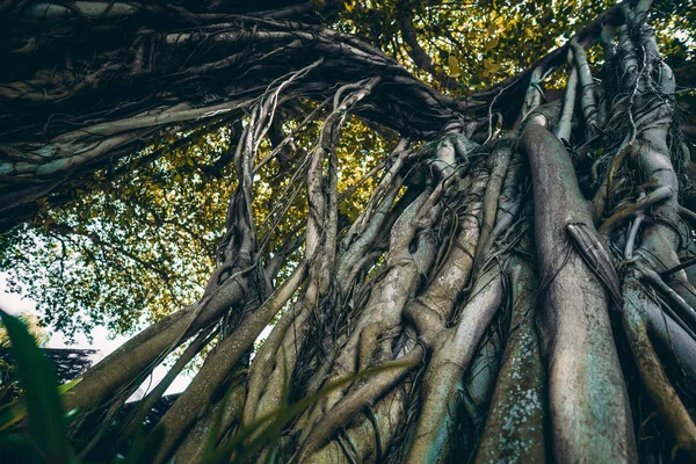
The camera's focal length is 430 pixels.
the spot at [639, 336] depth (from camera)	2.17 meters
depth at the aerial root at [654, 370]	2.00 meters
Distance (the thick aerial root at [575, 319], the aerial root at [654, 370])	0.40 meters
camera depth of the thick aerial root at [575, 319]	2.27 meters
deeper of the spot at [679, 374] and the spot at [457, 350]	the spot at [457, 350]
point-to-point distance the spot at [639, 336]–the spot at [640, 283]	0.39 meters
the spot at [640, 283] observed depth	2.42 meters
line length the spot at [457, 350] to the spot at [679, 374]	1.10 meters
